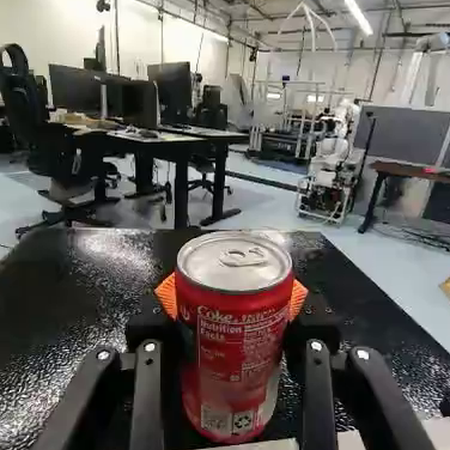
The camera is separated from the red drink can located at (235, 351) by 129mm.
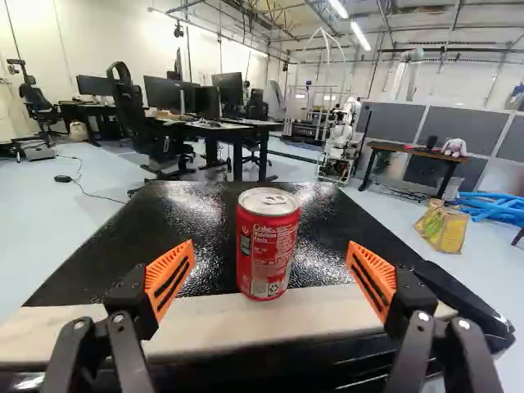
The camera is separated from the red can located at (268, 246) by 167mm.
